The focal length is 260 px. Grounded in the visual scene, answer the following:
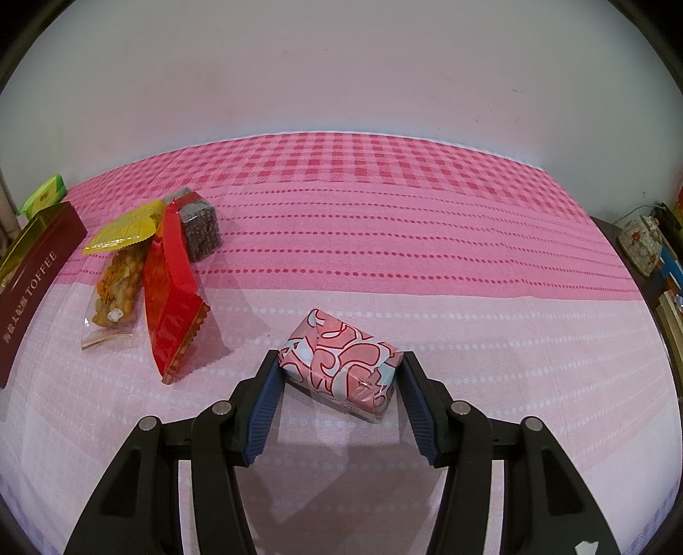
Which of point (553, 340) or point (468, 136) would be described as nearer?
point (553, 340)

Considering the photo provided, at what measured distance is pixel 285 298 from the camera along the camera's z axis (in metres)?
0.152

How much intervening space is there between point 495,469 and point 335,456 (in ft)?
0.260

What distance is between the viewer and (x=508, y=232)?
0.202 m

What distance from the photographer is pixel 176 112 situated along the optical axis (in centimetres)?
29.4

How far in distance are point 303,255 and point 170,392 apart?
0.120 metres

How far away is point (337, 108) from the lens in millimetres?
318

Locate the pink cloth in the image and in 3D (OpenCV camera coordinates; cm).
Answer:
(383, 238), at (3.2, -3.7, 18.7)

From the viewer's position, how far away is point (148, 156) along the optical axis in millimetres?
344

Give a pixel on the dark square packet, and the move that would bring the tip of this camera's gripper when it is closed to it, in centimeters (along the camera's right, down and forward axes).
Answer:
(199, 232), offset (-9.8, -7.6, 3.1)

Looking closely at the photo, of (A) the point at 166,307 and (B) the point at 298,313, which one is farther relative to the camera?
(B) the point at 298,313

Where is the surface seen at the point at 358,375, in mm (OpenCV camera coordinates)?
(7, 34, 101)

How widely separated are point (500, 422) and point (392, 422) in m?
0.054

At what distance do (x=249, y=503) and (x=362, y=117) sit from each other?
431 mm

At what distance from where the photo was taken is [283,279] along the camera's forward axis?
0.529ft

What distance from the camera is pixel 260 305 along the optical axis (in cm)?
14.9

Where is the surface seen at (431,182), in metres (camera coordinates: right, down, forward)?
(0.096, -0.113, 0.248)

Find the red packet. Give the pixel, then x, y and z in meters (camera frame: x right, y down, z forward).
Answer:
(168,294), at (-0.079, 0.002, 0.103)

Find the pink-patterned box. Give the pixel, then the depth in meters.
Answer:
(341, 372), 0.102 meters

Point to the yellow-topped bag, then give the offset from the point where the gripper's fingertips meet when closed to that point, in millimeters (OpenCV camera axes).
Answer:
[115,264], offset (-171, -56, 15)

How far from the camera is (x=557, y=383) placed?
0.113 m

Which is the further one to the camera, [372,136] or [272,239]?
[372,136]
